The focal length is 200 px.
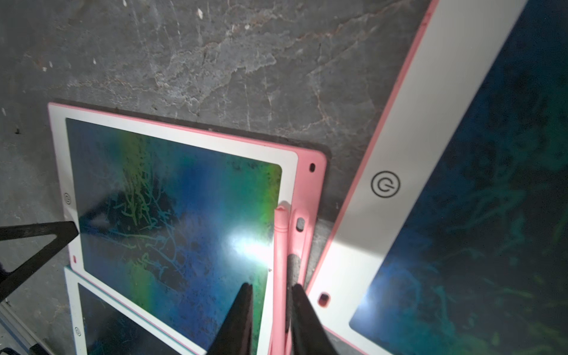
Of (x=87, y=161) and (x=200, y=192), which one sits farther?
(x=87, y=161)

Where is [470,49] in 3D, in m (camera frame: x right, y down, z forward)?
(0.076, -0.049, 0.085)

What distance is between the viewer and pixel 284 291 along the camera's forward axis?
134 millimetres

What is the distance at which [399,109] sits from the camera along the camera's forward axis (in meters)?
0.096

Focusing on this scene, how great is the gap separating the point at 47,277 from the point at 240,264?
0.341 metres

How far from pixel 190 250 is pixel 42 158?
0.225 metres

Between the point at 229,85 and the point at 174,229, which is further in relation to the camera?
the point at 174,229

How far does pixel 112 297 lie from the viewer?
0.217m

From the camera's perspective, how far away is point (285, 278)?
0.133 m

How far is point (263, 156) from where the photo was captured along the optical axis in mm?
125

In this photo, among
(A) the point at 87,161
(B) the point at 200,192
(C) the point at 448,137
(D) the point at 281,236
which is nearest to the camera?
(C) the point at 448,137

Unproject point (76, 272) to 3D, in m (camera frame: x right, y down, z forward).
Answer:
(-0.257, 0.110, 0.237)

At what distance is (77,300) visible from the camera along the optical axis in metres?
0.246

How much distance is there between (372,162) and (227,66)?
0.101 m

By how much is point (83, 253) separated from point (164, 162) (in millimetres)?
181

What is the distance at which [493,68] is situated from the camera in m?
0.084

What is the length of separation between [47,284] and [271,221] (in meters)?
0.388

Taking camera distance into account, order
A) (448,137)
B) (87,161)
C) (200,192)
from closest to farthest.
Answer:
(448,137) → (200,192) → (87,161)

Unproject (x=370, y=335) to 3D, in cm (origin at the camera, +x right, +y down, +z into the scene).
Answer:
(5.1, 8.7, 12.1)

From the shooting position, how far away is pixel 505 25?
0.265ft

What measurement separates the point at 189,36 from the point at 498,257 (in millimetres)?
201

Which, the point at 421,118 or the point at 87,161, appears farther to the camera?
the point at 87,161

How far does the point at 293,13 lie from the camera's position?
0.106 meters
